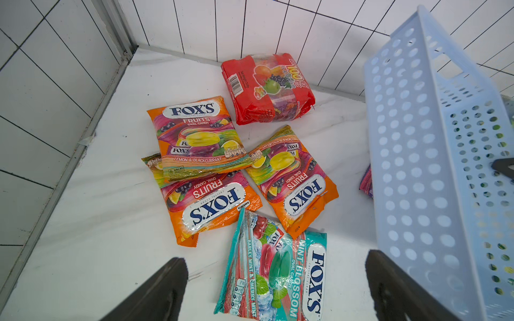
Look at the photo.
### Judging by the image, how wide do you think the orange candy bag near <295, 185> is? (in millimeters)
157

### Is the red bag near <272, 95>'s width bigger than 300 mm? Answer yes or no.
No.

